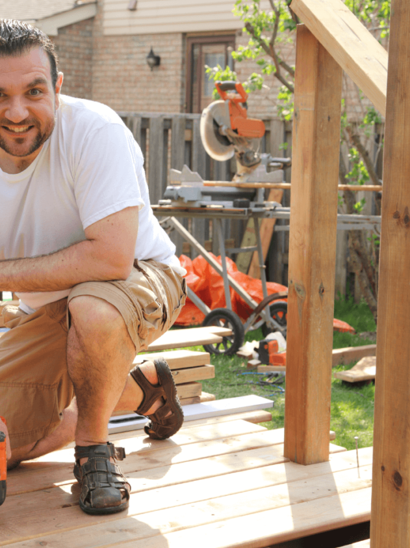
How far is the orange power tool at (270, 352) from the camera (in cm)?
461.7
